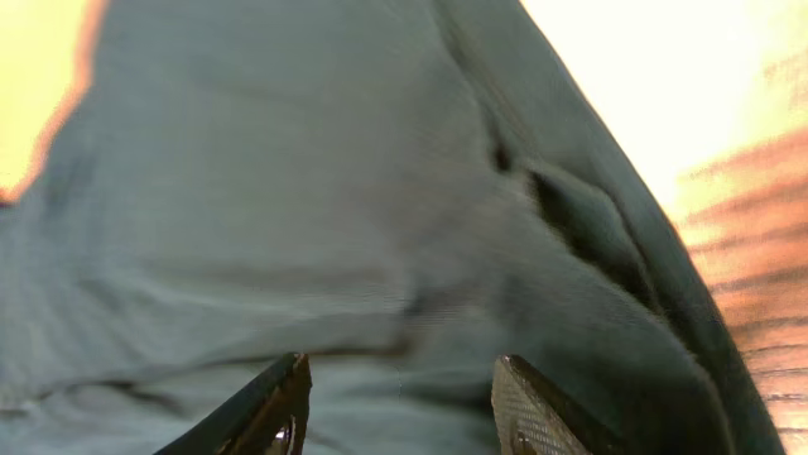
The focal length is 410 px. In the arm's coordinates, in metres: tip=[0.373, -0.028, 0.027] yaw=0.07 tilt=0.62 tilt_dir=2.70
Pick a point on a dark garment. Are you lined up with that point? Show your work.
Dark garment: pixel (337, 181)
Where the gripper would land if it went straight down: (464, 326)
Error right in the image ≈ -0.050 m
Error up in the image ≈ 0.044 m
Image right, in the arm's axes = (cos(yaw), sin(yaw)) = (cos(0.07), sin(0.07)) = (0.998, 0.070)
Image up, in the arm's axes = (-sin(yaw), cos(yaw)) = (-0.070, 0.998)
Move = error right × image right + error up × image up = -0.050 × (0.998, 0.070) + 0.044 × (-0.070, 0.998) = (-0.053, 0.040) m
Target = tip + move = (0.373, -0.028) + (-0.053, 0.040) = (0.320, 0.012) m
Distance to move = √((-0.053)² + 0.040²) = 0.066 m
Lined up (within 0.02 m)? 0.066 ≥ 0.02, so no
